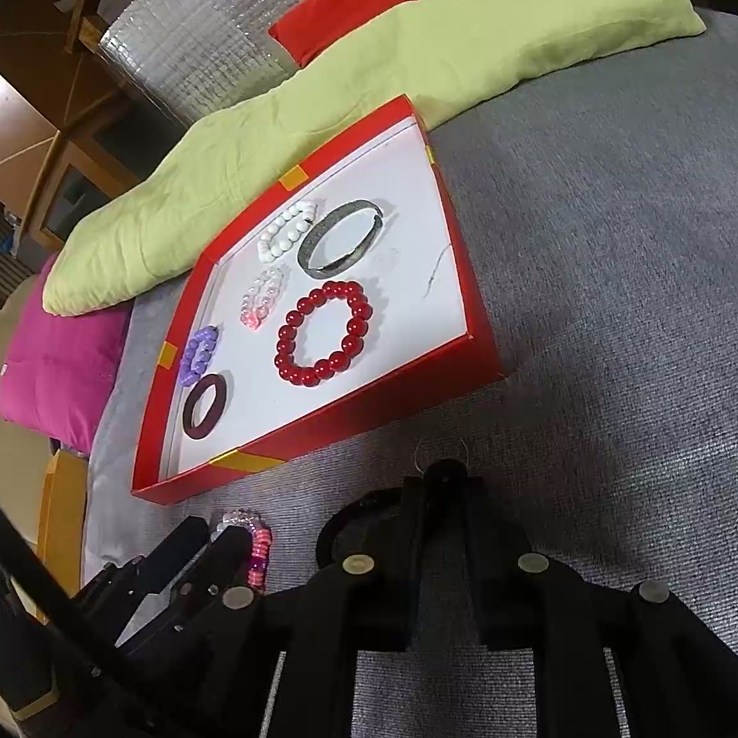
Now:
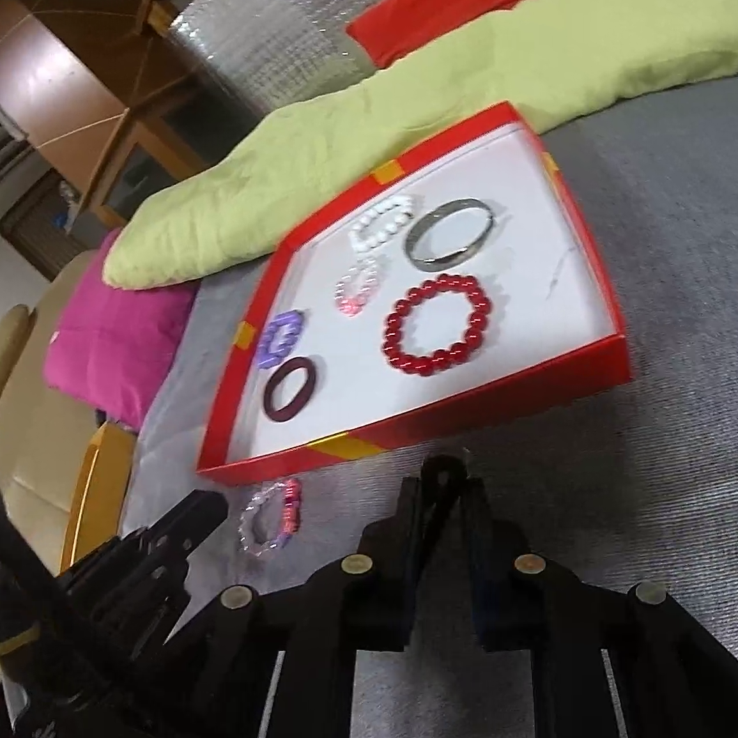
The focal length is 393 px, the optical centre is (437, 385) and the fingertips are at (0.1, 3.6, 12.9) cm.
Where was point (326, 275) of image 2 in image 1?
[237, 288]
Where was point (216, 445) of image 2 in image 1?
[146, 465]
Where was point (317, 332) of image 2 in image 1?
[227, 347]
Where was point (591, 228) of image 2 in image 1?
[474, 219]
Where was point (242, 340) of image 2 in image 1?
[165, 360]
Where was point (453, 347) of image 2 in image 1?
[332, 356]
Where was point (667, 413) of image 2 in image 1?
[538, 410]
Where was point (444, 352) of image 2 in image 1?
[325, 361]
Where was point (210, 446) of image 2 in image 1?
[140, 467]
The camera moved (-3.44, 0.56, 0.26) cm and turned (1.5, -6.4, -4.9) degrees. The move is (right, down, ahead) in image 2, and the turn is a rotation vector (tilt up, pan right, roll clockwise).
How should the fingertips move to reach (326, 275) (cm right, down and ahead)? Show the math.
Match in image 1: (237, 288)
Lens distortion: too large to triangulate
Depth: about 31.2 cm
Right of the camera: about -9.3 cm
Down from the camera: about -9.3 cm
From the fingertips = (right, down, depth) - fingertips = (-9.3, -9.3, 31.2) - (0.1, 3.6, 12.9) = (-9.4, -12.9, 18.3) cm
Between the fingers? no
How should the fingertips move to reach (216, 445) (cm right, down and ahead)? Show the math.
Match in image 1: (146, 465)
Lens distortion: too large to triangulate
Depth: about 25.0 cm
Right of the camera: about -16.0 cm
Down from the camera: about 4.3 cm
From the fingertips = (right, down, depth) - fingertips = (-16.0, 4.3, 25.0) - (0.1, 3.6, 12.9) = (-16.1, 0.7, 12.1) cm
Between the fingers? no
